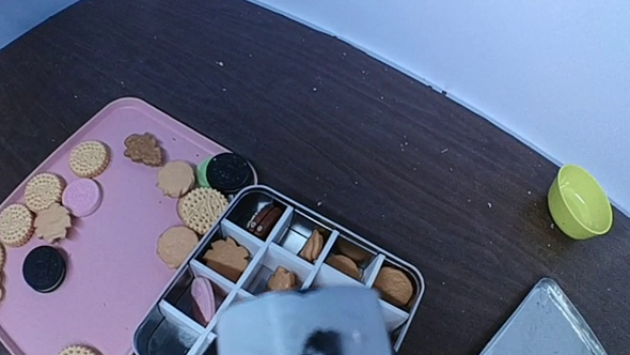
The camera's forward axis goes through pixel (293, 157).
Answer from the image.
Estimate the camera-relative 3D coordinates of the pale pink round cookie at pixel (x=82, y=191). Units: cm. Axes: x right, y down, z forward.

[-22.3, 3.7, 33.8]

